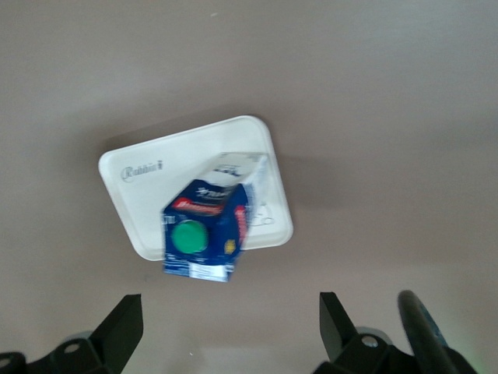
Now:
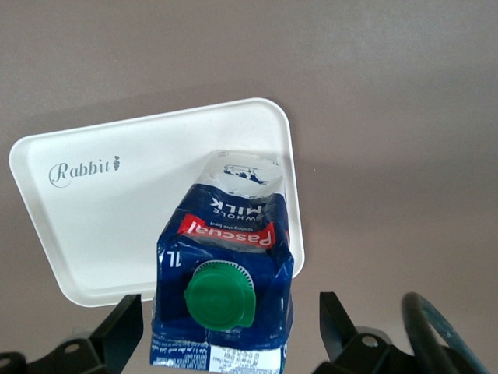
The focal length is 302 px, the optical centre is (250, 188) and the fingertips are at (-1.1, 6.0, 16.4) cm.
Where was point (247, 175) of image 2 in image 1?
[229, 171]
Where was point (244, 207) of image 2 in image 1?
[218, 192]
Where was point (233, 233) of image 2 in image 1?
[203, 206]
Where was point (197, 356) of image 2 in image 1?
[183, 269]
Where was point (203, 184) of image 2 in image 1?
[198, 179]
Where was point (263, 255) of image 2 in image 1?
[213, 217]
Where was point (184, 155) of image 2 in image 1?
[200, 157]
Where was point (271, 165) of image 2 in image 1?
[251, 162]
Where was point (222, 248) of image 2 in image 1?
[192, 214]
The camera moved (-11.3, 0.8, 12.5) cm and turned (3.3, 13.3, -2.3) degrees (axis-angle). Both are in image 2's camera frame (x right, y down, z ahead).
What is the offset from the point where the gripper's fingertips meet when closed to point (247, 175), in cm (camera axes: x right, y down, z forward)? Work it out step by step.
Same point in image 1: (229, 171)
Lens distortion: small
Corrected for the turn = (229, 171) rotated by (-3.3, -13.3, 2.3) degrees = (157, 186)
Disparity in x = 157 - 247 = -90 px
Pixels from centre = 157 - 250 = -93 px
Depth = (focal length × move right - pixels from centre × move ahead) / disparity = (302 × (-11.3) - (-93) × 12.5) / (-90) = (-3412.6 - (-1162.5)) / (-90) = -2250.1 / (-90) = 25.0 cm
Right of the camera = (x - centre x) × depth / focal length = (247 - 250) × 25.0 / 302 = -0.2 cm
Down from the camera = (y - centre y) × depth / focal length = (175 - 188) × 25.0 / 302 = -1.1 cm
Offset = (right, down, depth) - fingertips = (-0.2, -1.1, 25.0) - (-1.1, 6.0, 16.4) = (0.9, -7.1, 8.6) cm
Would closing now pinch that exact spot? no
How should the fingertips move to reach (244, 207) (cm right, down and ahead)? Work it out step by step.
Same point in image 1: (218, 192)
Lens distortion: small
Corrected for the turn = (218, 192) rotated by (-3.3, -13.3, 2.3) degrees = (143, 207)
Disparity in x = 143 - 244 = -101 px
Pixels from centre = 143 - 250 = -107 px
Depth = (focal length × move right - pixels from centre × move ahead) / disparity = (302 × (-11.3) - (-107) × 12.5) / (-101) = (-3412.6 - (-1337.5)) / (-101) = -2075.1 / (-101) = 20.5 cm
Right of the camera = (x - centre x) × depth / focal length = (244 - 250) × 20.5 / 302 = -0.4 cm
Down from the camera = (y - centre y) × depth / focal length = (207 - 188) × 20.5 / 302 = 1.3 cm
Offset = (right, down, depth) - fingertips = (-0.4, 1.3, 20.5) - (-1.1, 6.0, 16.4) = (0.7, -4.7, 4.1) cm
Would closing now pinch that exact spot? no
